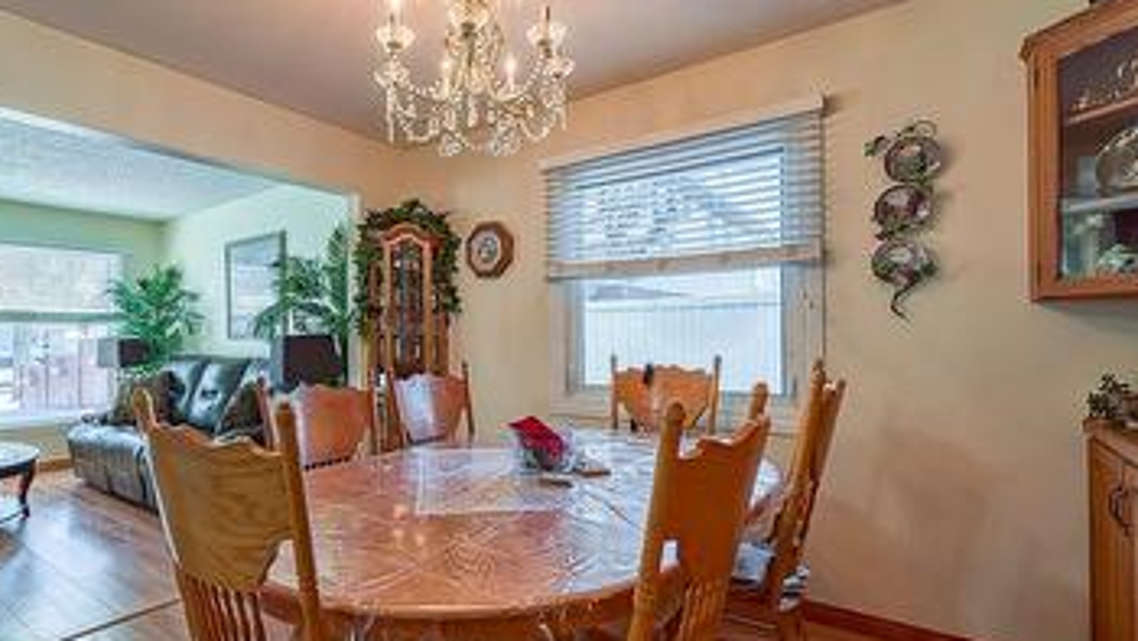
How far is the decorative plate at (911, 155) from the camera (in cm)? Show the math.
Edges: (866, 151), (946, 151)
Physical size ≈ 30.1 cm
Size in the image = 946 − 866 = 80 px
Focal length ≈ 610 px
Distance from the camera = focal length × physical size / size in the image = 610 × 30.1 / 80 = 229.5 cm
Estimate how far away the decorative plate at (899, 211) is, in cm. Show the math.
Edges: (872, 210), (933, 210)
Physical size ≈ 23.3 cm
Size in the image = 933 − 872 = 61 px
Distance from the camera = focal length × physical size / size in the image = 610 × 23.3 / 61 = 233.0 cm
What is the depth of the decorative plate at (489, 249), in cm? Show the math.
Edges: (489, 220), (489, 279)
Physical size ≈ 34.0 cm
Size in the image = 279 − 220 = 59 px
Distance from the camera = focal length × physical size / size in the image = 610 × 34.0 / 59 = 351.5 cm
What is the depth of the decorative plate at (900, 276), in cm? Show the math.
Edges: (932, 250), (890, 310)
Physical size ≈ 27.7 cm
Size in the image = √((932 − 890)² + (310 − 250)²) = 73 px
Distance from the camera = focal length × physical size / size in the image = 610 × 27.7 / 73 = 231.5 cm
